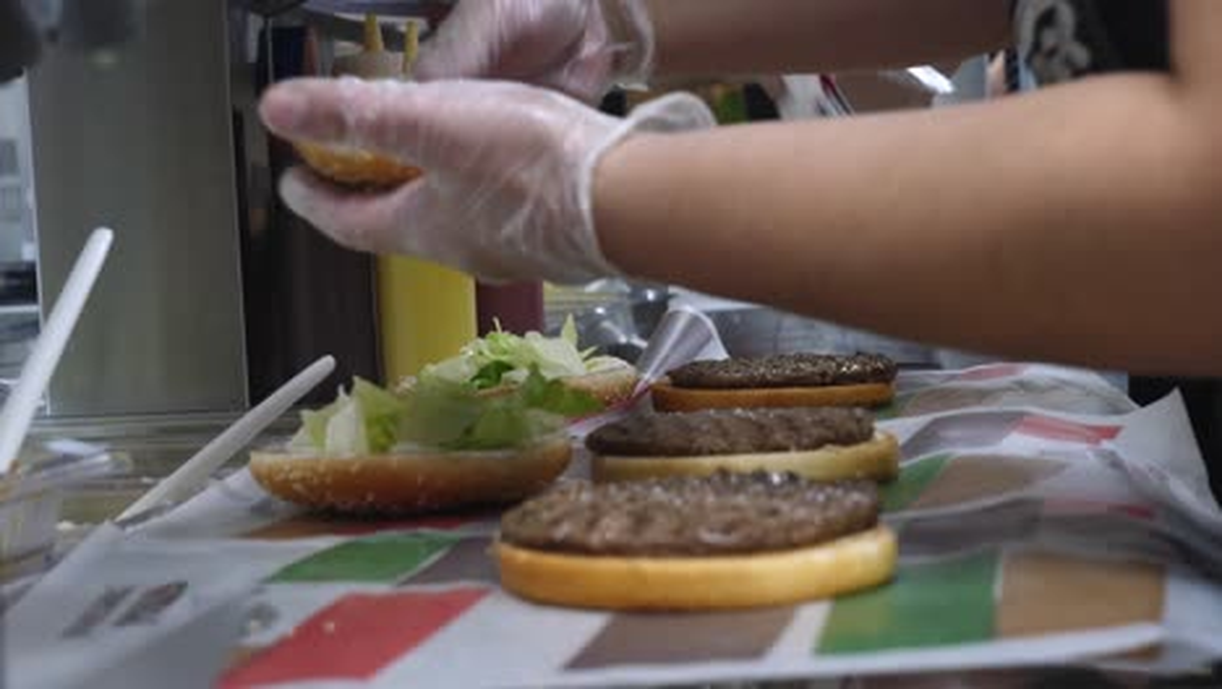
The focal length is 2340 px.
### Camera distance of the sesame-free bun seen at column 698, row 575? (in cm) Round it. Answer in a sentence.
Seen from the camera, the sesame-free bun seen at column 698, row 575 lies at a depth of 69 cm.

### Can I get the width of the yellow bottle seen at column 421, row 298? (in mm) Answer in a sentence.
The width across the yellow bottle seen at column 421, row 298 works out to 53 mm.

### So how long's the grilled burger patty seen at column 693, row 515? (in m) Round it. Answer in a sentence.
In the real world, the longest dimension of the grilled burger patty seen at column 693, row 515 is about 0.12 m.

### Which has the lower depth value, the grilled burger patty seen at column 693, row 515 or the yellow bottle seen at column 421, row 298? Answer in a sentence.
Checking the grilled burger patty seen at column 693, row 515 against the yellow bottle seen at column 421, row 298, the one with less depth is the grilled burger patty.

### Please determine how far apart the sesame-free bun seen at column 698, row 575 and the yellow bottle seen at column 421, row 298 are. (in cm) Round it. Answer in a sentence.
The direct distance between the sesame-free bun seen at column 698, row 575 and the yellow bottle seen at column 421, row 298 works out to 63 cm.

